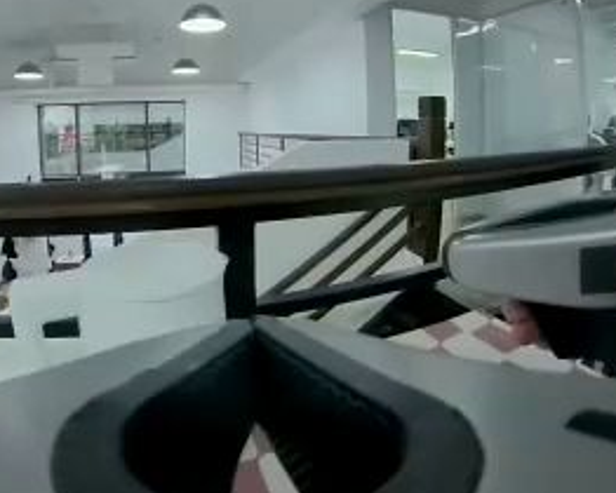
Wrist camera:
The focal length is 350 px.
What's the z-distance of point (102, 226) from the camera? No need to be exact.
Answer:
Around 46 centimetres
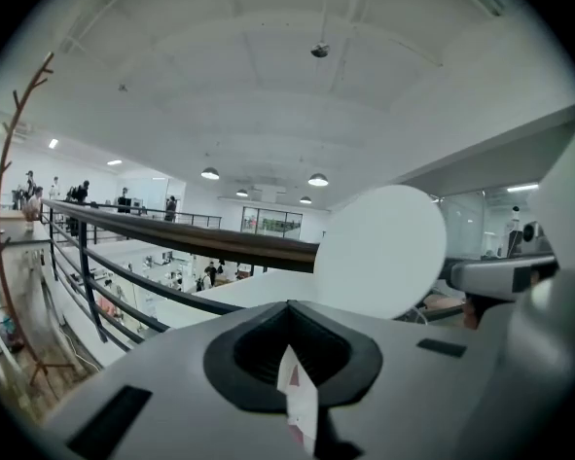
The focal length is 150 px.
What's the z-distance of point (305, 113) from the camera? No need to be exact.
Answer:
Around 266 centimetres
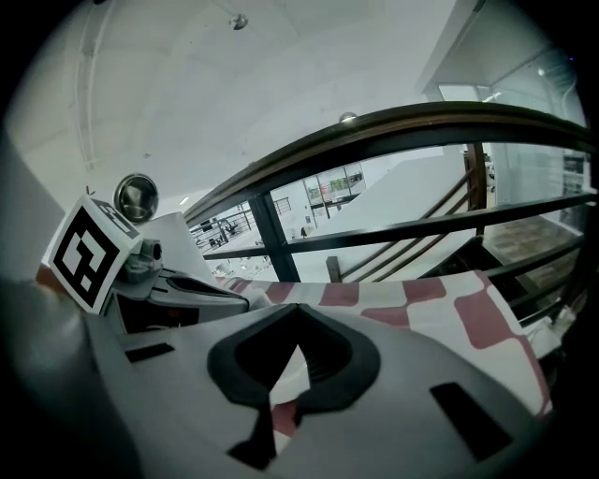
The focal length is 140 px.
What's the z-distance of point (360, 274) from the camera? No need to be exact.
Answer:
Around 190 centimetres
